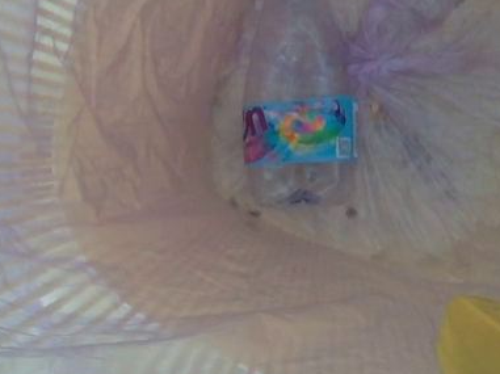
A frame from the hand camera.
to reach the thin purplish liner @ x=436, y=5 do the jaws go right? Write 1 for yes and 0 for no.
1

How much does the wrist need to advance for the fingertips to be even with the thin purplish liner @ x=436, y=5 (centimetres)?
27.8

